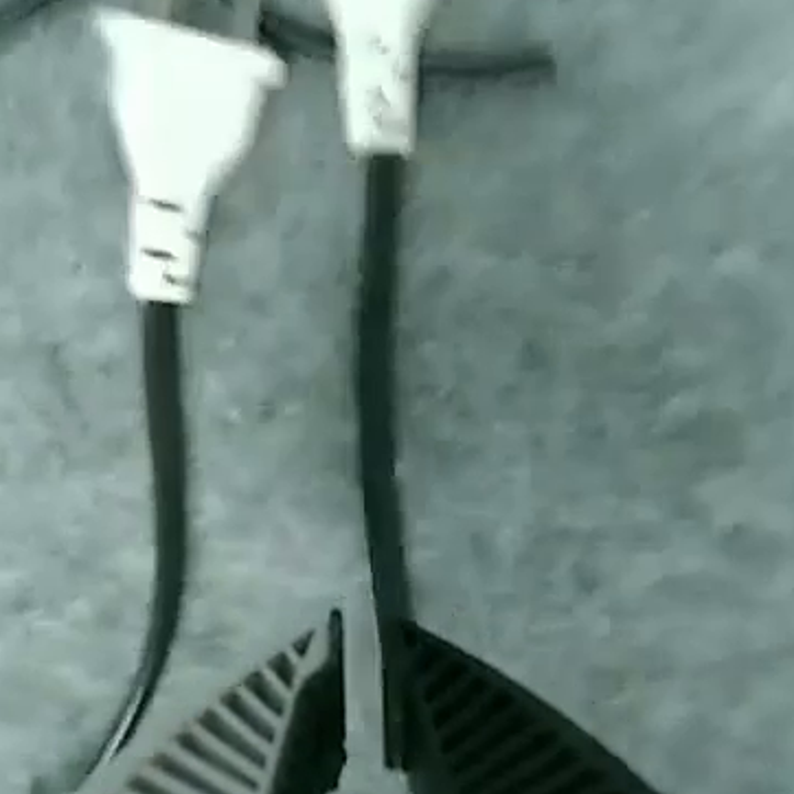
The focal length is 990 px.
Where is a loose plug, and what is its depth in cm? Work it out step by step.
Location: (183, 139)
Endpoints: (128, 286), (194, 29)
Span in the image = √((194 - 128)² + (286 - 29)²) = 265 px
True span ≈ 3.2 cm
Distance from the camera = focal length · true span / span in the image = 990 · 3.2 / 265 = 12.0 cm
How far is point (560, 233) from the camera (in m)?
0.127
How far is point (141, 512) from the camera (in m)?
0.135
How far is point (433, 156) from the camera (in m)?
0.125
